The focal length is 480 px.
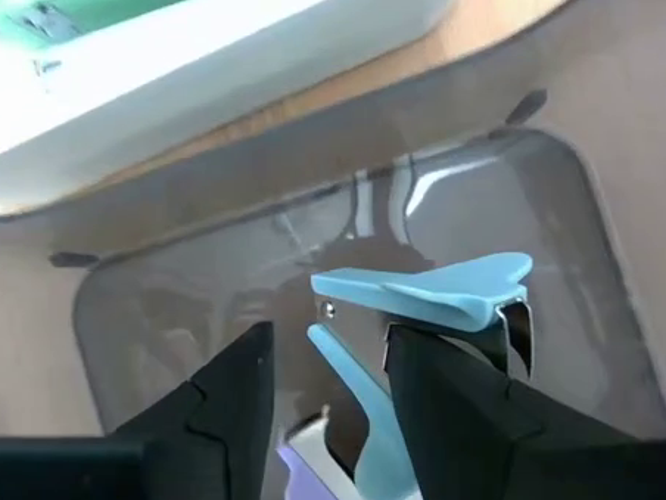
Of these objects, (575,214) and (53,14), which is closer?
(53,14)

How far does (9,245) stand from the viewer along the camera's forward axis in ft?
0.54

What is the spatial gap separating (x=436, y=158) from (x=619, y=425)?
97mm

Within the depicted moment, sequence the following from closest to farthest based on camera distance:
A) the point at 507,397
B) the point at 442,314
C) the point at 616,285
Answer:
the point at 507,397 → the point at 442,314 → the point at 616,285

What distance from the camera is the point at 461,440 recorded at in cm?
7.2

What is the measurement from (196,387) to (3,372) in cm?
13.9

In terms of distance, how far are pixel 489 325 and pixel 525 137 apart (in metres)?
0.08

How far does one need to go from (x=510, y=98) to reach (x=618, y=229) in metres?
0.05

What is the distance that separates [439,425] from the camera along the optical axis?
0.08 m

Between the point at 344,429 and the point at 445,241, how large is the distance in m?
0.07

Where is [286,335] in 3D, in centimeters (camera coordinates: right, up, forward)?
(-1.6, -2.8, 15.8)

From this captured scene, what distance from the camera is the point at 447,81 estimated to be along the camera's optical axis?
0.518ft

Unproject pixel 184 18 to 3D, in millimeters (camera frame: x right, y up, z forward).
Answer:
(-41, 63, 127)

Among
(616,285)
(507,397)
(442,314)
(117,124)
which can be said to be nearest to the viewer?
(507,397)

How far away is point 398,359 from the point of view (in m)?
0.10

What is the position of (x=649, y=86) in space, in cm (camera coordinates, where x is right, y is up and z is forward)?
(9.5, 5.0, 15.5)

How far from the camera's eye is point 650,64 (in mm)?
155

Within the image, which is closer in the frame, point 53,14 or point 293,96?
point 53,14

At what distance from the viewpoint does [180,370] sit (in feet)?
0.52

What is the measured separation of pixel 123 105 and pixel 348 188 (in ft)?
0.24

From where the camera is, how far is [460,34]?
0.520 feet

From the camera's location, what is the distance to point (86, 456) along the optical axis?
0.03 meters

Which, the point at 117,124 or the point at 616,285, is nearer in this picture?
the point at 117,124
